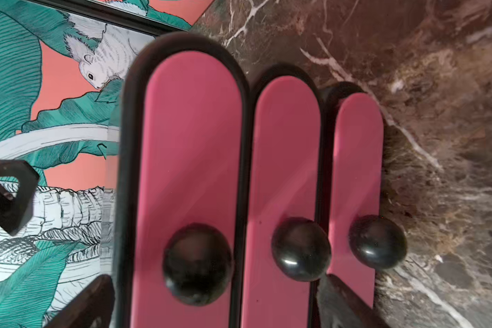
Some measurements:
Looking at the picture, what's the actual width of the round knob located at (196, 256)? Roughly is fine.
3 cm.
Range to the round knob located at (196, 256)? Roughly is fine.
10 cm.
